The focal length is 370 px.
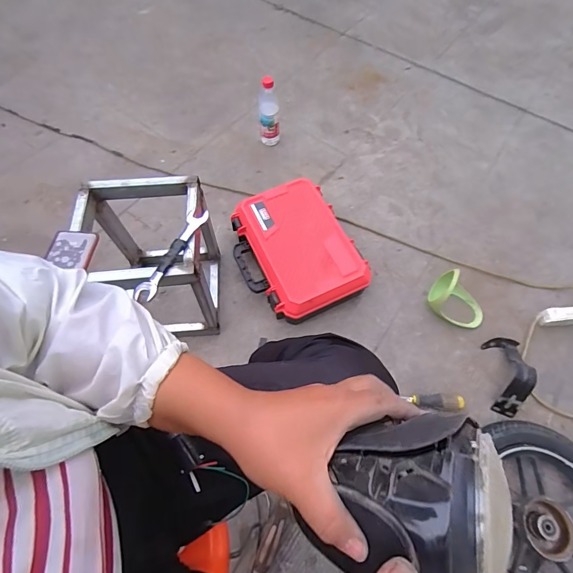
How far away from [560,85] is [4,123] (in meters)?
2.203

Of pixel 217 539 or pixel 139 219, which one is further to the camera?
pixel 139 219

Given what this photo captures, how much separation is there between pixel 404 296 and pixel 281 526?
0.600 meters

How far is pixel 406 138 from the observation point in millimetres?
1299

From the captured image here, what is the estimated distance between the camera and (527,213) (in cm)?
115.2

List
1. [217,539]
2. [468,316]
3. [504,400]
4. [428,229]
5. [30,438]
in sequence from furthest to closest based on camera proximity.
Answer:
[428,229] > [468,316] > [504,400] > [217,539] > [30,438]

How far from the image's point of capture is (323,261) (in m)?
0.940

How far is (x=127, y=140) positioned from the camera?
1303mm

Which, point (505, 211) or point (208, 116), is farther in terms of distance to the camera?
point (208, 116)

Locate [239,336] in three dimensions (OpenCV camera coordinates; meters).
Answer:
(-0.116, 0.119, 0.947)

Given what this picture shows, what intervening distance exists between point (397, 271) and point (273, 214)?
38.9cm

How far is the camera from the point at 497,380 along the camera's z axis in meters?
0.909

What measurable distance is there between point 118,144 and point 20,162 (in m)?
0.309

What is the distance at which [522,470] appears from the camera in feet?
2.650

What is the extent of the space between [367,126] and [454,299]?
2.430 ft

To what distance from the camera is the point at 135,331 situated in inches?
12.02

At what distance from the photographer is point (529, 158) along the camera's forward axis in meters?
1.257

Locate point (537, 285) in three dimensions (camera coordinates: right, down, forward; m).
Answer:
(0.706, -0.010, 1.022)

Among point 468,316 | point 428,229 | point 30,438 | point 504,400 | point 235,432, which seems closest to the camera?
point 30,438

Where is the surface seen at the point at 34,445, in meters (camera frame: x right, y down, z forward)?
(-0.143, 0.089, 0.224)

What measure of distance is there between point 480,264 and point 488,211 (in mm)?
230

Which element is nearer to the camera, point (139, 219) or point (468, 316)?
point (468, 316)

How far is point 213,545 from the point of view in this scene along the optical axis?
546 mm
